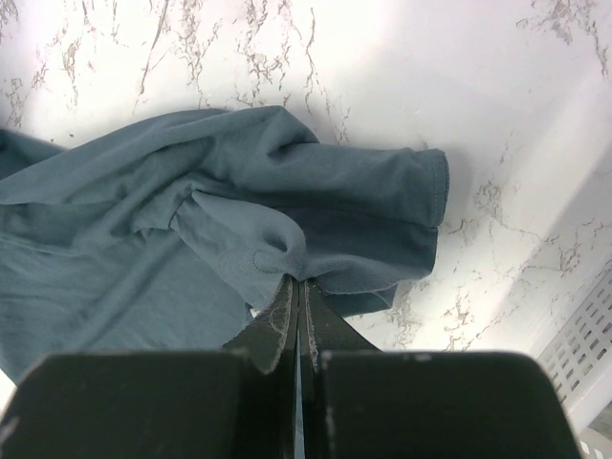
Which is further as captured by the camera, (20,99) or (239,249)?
(20,99)

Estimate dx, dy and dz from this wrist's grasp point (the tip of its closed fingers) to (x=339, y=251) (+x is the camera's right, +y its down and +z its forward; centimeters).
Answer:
(2.5, -0.7, 9.6)

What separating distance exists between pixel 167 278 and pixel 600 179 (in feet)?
1.07

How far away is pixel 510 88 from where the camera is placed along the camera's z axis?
23.5 cm

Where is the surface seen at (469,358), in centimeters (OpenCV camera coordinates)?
(1.5, 1.2, 3.4)

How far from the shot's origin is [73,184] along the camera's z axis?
29.2 cm

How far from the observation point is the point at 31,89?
32.7 centimetres

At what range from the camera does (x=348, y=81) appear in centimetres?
26.0

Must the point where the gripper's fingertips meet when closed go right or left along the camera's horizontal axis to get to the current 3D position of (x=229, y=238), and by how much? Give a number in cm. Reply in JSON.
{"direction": "left", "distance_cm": 5.0}

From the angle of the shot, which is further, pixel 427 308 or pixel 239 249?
pixel 427 308

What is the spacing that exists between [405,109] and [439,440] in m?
0.25

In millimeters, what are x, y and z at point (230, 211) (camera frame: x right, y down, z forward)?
(-47, -12, 239)

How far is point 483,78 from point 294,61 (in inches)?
5.02

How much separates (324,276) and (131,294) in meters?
0.23

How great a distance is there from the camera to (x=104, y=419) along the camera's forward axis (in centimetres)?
3.0

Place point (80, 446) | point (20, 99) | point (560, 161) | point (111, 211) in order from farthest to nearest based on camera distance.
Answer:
point (20, 99) > point (111, 211) > point (560, 161) > point (80, 446)

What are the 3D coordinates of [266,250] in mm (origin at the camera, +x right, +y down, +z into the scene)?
(-20, 10, 200)

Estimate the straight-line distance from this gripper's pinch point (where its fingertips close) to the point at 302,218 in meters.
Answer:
0.12

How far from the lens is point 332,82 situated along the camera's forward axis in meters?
0.26

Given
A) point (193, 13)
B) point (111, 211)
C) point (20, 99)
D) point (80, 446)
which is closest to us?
point (80, 446)

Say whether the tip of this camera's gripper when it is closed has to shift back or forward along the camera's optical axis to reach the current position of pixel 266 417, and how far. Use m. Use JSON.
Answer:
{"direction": "back", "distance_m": 0.094}

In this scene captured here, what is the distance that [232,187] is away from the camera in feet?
0.92

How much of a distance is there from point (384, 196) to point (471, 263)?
0.272 feet

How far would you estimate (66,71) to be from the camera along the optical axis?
1.030 feet

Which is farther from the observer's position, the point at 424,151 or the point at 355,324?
the point at 355,324

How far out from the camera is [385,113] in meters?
0.26

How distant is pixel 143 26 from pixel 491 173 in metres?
0.28
